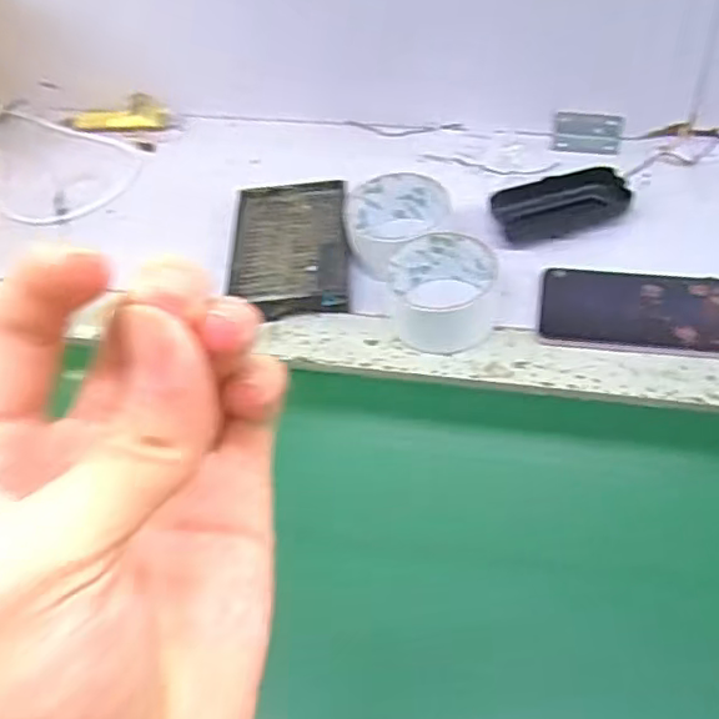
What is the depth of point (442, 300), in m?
0.501
